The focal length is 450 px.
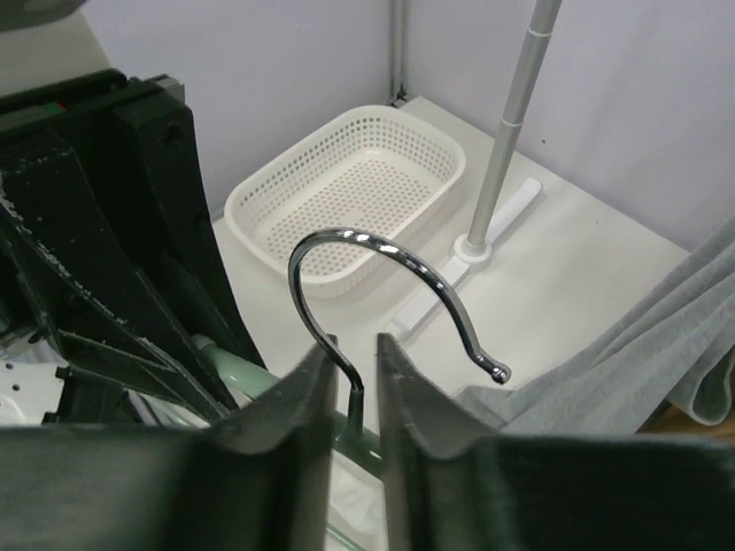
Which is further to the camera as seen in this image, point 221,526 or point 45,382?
point 45,382

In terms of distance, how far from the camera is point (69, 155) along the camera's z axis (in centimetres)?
12.2

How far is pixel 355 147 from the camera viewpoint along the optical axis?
2.647 feet

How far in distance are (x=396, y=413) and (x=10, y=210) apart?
113 millimetres

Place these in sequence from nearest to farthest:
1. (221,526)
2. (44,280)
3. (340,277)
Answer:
(221,526) → (44,280) → (340,277)

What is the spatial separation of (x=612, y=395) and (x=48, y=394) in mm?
523

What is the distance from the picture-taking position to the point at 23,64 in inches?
4.99

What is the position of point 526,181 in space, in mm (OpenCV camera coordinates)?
(263, -161, 742)

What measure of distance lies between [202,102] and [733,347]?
0.712 m

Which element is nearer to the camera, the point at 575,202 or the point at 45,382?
the point at 45,382

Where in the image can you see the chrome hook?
(379,246)

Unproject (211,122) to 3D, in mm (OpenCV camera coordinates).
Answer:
(-251, -253, 722)

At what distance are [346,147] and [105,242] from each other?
0.697m

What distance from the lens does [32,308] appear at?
168 mm

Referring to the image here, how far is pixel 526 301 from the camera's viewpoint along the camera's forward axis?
64.5 cm

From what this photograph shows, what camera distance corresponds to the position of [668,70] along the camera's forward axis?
571 mm

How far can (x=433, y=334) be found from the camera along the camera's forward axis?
621 millimetres

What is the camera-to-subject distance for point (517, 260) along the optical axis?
2.251 feet
